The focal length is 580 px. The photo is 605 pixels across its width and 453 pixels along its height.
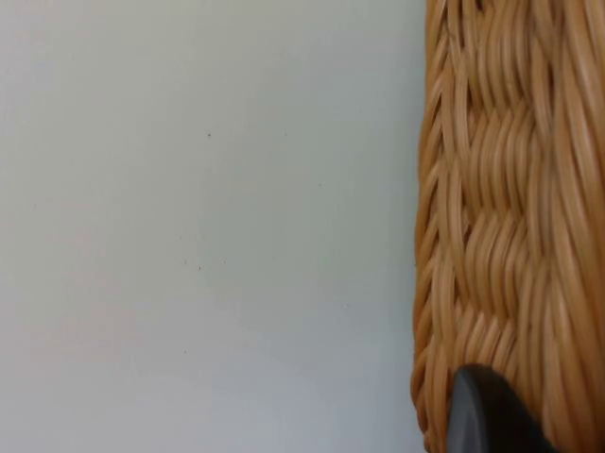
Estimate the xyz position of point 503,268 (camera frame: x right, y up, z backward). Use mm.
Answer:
(44, -7, -130)

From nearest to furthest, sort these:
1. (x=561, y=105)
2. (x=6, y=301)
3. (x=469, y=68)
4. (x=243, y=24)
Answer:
(x=561, y=105) < (x=469, y=68) < (x=6, y=301) < (x=243, y=24)

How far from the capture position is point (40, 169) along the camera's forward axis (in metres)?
0.233

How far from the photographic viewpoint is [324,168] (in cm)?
29.7

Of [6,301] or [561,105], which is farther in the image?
[6,301]

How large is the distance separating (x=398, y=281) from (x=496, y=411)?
8.89 inches

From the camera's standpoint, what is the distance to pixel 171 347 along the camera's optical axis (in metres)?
0.255

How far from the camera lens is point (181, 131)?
262 mm

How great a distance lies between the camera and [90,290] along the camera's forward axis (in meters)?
0.240

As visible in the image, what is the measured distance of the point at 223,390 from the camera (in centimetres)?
26.6

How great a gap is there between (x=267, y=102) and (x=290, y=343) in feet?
0.390

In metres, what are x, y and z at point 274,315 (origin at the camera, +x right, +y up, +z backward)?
(-0.015, -0.038, -0.280)

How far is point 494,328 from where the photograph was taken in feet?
0.431

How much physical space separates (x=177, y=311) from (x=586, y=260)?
0.622ft

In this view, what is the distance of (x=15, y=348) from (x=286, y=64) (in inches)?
6.95

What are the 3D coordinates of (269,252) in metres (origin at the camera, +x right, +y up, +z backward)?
(-0.018, -0.008, -0.281)

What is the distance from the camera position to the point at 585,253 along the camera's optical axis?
10.3 cm

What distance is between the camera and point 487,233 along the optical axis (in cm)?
13.5

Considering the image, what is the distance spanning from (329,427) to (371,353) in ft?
0.143

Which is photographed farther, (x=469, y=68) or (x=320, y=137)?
(x=320, y=137)

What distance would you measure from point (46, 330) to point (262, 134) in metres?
0.129

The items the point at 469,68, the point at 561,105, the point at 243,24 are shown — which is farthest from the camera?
the point at 243,24

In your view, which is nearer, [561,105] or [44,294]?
[561,105]
